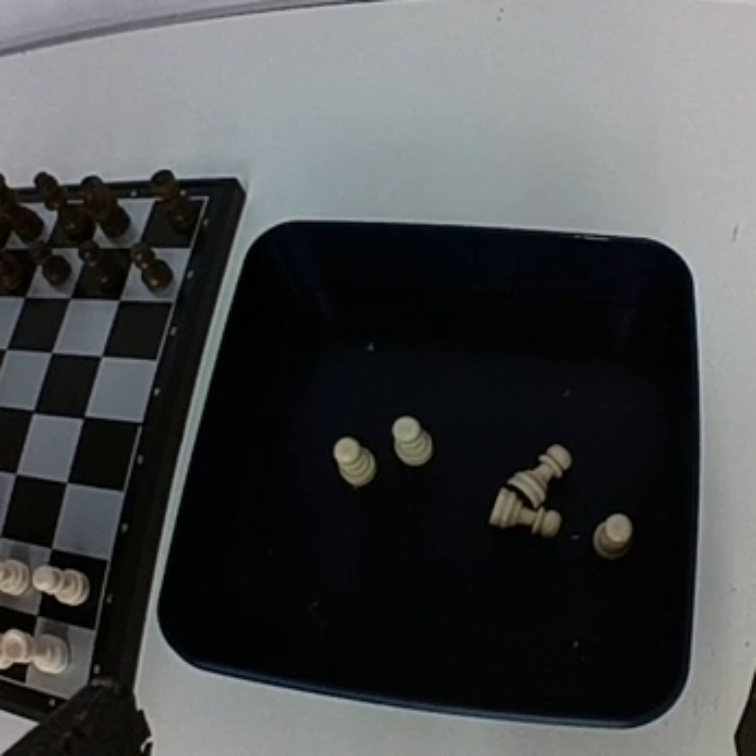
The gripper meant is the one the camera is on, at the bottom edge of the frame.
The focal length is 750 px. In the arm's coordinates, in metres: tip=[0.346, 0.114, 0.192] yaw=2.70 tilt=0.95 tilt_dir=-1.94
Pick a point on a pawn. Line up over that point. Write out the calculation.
Pawn: at (354, 458)
Where the gripper would land: (488, 718)
Offset right in the image ≈ -0.051 m
Offset up in the image ≈ 0.101 m
Image right, in the arm's axes = (cos(yaw), sin(yaw)) = (cos(2.70), sin(2.70)) = (-0.904, 0.427)
Image up, in the arm's axes = (-sin(yaw), cos(yaw)) = (-0.427, -0.904)
Move = offset right · image right + offset up · image up = -0.051 · (-0.904, 0.427) + 0.101 · (-0.427, -0.904) = (0.003, -0.113) m
New position = tip + move = (0.346, 0.114) + (0.003, -0.113) = (0.349, 0.001) m
Length of the move = √(0.003² + (-0.113)²) = 0.113 m
Lined up already (within 0.02 m)? 0.113 ≥ 0.02, so no
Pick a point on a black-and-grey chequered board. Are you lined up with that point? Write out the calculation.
Black-and-grey chequered board: at (38, 421)
Where the gripper would land: (488, 718)
Offset right in the image ≈ -0.214 m
Offset up in the image ≈ 0.126 m
Image right, in the arm's axes = (cos(yaw), sin(yaw)) = (cos(2.70), sin(2.70)) = (-0.904, 0.427)
Image up, in the arm's axes = (-sin(yaw), cos(yaw)) = (-0.427, -0.904)
Move = offset right · image right + offset up · image up = -0.214 · (-0.904, 0.427) + 0.126 · (-0.427, -0.904) = (0.140, -0.205) m
New position = tip + move = (0.346, 0.114) + (0.140, -0.205) = (0.486, -0.091) m
Length of the move = √(0.140² + (-0.205)²) = 0.248 m
Lined up (within 0.02 m)? 0.248 ≥ 0.02, so no
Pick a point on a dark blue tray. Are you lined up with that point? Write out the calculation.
Dark blue tray: at (521, 343)
Where the gripper would land: (488, 718)
Offset right in the image ≈ 0.018 m
Offset up in the image ≈ 0.160 m
Image right, in the arm's axes = (cos(yaw), sin(yaw)) = (cos(2.70), sin(2.70)) = (-0.904, 0.427)
Image up, in the arm's axes = (-sin(yaw), cos(yaw)) = (-0.427, -0.904)
Move = offset right · image right + offset up · image up = 0.018 · (-0.904, 0.427) + 0.160 · (-0.427, -0.904) = (-0.085, -0.137) m
New position = tip + move = (0.346, 0.114) + (-0.085, -0.137) = (0.261, -0.023) m
Length of the move = √((-0.085)² + (-0.137)²) = 0.161 m
Lined up (within 0.02 m)? 0.161 ≥ 0.02, so no
